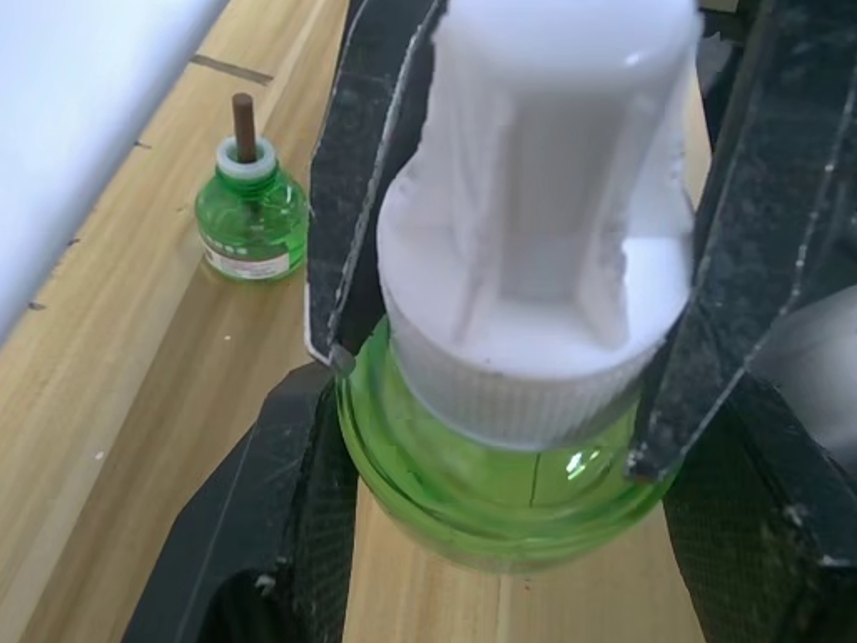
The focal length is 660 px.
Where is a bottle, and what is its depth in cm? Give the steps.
Location: (251, 204)
Opposite edges: (252, 121), (252, 279)
Apparent span = 279 - 121 = 158 px
True span ≈ 6.7 cm
Depth = focal length * true span / apparent span = 660 * 6.7 / 158 = 28.0 cm
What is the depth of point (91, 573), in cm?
21.4
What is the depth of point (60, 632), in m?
0.204
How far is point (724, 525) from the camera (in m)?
0.067
